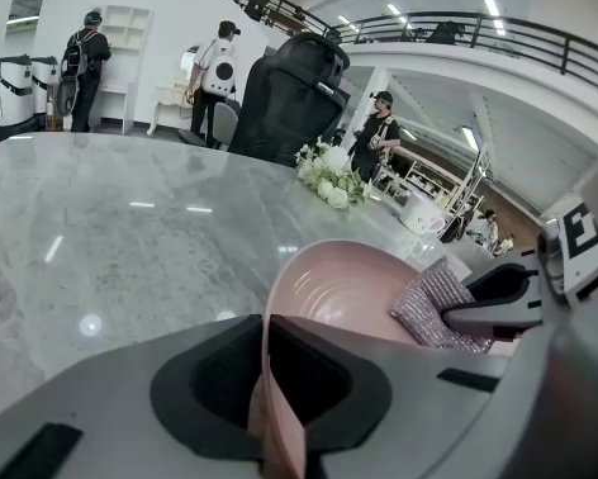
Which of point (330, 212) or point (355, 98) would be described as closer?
point (330, 212)

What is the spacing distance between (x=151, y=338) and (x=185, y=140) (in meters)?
0.85

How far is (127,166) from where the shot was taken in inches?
7.65

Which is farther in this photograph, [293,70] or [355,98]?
[355,98]

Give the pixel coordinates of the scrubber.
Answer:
[438,304]

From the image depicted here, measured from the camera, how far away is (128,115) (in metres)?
1.75

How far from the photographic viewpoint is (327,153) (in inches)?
16.26

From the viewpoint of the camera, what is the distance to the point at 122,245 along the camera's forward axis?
0.392 feet

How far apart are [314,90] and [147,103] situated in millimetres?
3038

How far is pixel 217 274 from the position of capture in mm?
150

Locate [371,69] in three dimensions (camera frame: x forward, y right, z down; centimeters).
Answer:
(263.9, 144.0, -296.8)

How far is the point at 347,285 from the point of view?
190mm

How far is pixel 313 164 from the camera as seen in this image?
41.5 cm

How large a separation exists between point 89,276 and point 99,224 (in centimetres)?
6.1

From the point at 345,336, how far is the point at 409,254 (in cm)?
35.1

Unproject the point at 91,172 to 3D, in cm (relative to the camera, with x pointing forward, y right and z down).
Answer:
(15.1, -26.6, -8.3)

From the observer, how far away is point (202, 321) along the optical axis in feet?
0.38
